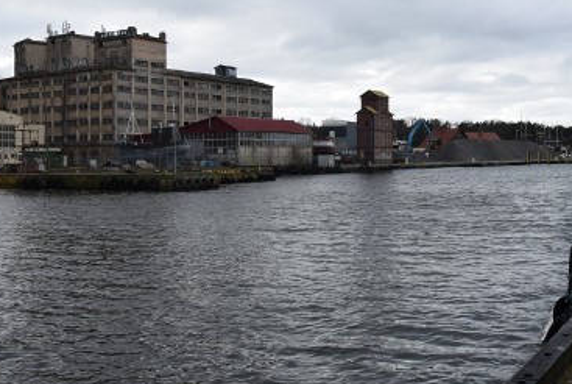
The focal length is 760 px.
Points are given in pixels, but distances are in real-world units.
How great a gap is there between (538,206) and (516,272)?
26479 millimetres

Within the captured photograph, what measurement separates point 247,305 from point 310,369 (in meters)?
4.64

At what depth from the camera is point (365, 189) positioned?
7201 cm

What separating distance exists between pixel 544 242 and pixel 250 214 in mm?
19542

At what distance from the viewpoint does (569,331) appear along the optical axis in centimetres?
718

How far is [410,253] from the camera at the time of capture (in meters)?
22.3

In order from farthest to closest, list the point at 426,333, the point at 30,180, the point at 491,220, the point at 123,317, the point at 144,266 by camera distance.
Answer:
the point at 30,180, the point at 491,220, the point at 144,266, the point at 123,317, the point at 426,333

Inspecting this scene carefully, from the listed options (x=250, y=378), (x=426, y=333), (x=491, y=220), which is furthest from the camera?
(x=491, y=220)

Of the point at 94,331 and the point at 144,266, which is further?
the point at 144,266

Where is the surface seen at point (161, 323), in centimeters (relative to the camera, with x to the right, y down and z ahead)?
(-216, 229, 1378)

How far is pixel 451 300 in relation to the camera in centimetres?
1469

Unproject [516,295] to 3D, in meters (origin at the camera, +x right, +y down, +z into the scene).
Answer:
(4.57, 2.06, 14.96)

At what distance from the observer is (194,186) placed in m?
72.3

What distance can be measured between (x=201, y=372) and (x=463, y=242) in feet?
51.0

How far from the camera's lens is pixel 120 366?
445 inches

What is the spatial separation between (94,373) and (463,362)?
510 cm

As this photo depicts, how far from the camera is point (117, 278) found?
1914cm

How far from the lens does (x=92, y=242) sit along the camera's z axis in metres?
27.6

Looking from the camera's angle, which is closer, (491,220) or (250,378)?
(250,378)

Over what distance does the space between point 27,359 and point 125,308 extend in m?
3.56

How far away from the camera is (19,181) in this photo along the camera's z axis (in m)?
78.2

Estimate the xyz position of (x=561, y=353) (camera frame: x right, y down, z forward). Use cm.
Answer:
(234, 137, 640)

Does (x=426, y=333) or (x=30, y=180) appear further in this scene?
(x=30, y=180)
